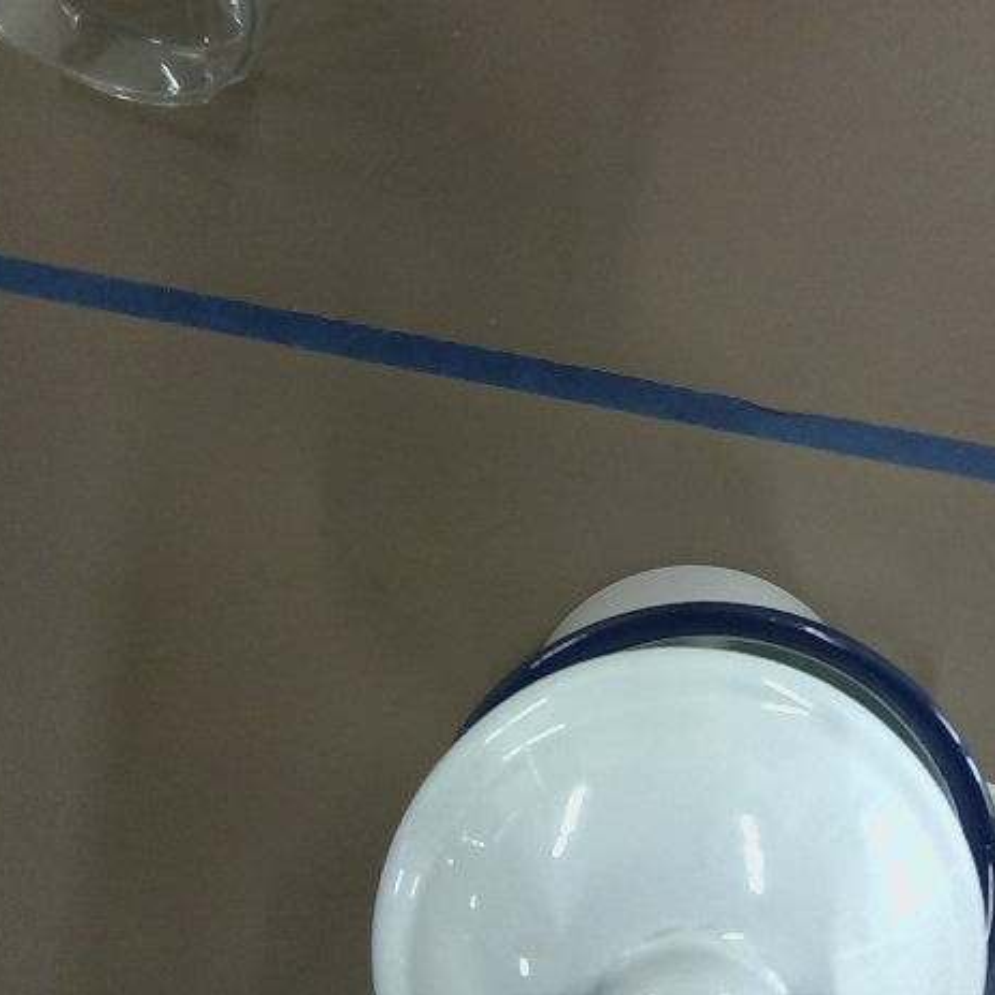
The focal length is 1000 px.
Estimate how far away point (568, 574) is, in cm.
28.1
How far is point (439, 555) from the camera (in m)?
0.28
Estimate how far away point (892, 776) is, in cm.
15.8
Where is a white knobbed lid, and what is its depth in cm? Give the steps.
Position in the image: (701, 804)
Endpoints: (396, 839), (963, 839)
Span in pixels = 963 − 396 = 567 px
Physical span ≈ 9.2 cm
Depth = focal length × physical span / span in pixels = 1000 × 9.2 / 567 = 16.2 cm
